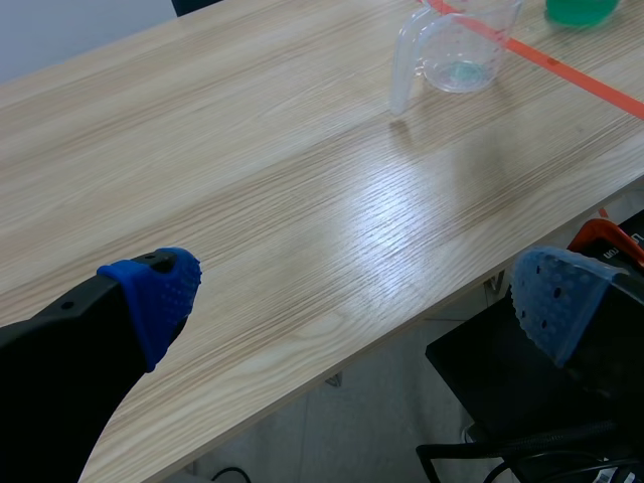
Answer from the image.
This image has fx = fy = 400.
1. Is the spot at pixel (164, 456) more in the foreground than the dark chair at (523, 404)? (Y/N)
Y.
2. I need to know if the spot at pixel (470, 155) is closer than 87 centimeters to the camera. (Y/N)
Y.
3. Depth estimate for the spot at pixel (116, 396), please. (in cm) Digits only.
8.6
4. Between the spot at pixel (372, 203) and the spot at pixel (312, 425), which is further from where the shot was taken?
spot at pixel (312, 425)
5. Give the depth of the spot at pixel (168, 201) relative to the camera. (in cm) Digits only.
37.1
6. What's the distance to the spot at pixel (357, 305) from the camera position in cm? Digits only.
28.7
